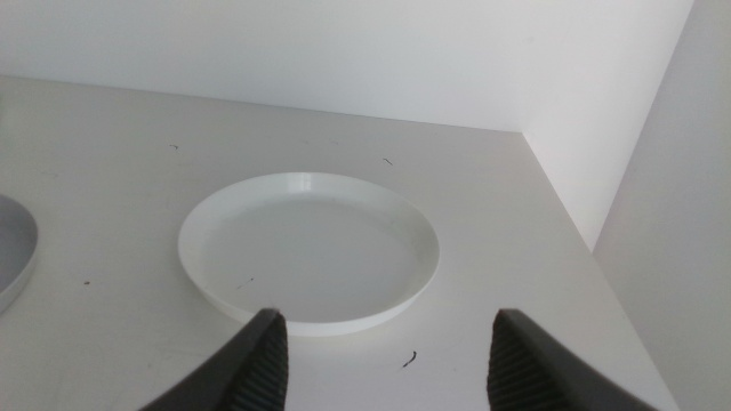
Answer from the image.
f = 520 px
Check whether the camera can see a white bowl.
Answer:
yes
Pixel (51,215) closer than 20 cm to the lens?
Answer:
no
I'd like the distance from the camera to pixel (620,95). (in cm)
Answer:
~61.1 cm
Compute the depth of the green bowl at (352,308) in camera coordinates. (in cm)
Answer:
not in view
